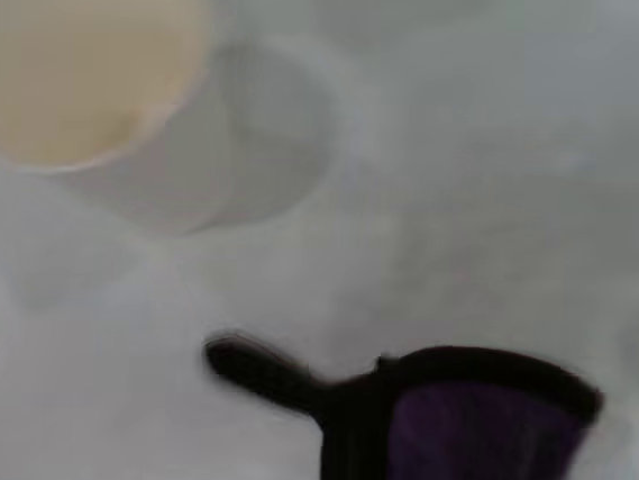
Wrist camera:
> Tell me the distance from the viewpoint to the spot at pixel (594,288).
20.3 cm
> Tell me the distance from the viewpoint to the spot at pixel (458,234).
21.0 cm
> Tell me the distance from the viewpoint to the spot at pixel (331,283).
21.1 cm
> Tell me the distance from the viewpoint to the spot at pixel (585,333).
20.1 cm
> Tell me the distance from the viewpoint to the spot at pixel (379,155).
21.7 cm
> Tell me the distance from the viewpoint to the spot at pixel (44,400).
21.3 cm
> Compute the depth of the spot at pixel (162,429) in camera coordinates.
20.8 cm
